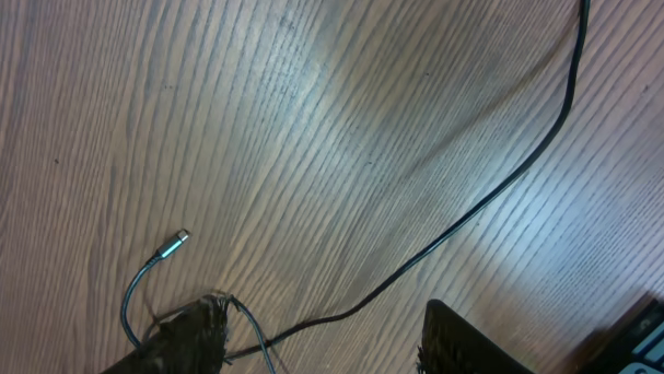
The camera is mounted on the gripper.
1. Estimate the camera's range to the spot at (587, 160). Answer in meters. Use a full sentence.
The estimated depth of the spot at (587, 160) from the camera is 0.282 meters.
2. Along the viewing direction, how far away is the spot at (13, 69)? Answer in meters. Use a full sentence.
The spot at (13, 69) has a depth from the camera of 0.277 meters.
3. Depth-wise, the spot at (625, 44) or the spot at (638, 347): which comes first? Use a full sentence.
Between the spot at (625, 44) and the spot at (638, 347), the one closer to the camera is the spot at (625, 44).
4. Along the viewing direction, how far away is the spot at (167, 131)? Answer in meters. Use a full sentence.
Seen from the camera, the spot at (167, 131) lies at a depth of 0.289 meters.
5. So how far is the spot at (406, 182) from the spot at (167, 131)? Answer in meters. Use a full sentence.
The 3D distance between the spot at (406, 182) and the spot at (167, 131) comes to 0.201 meters.
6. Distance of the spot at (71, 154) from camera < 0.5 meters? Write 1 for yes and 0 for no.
1
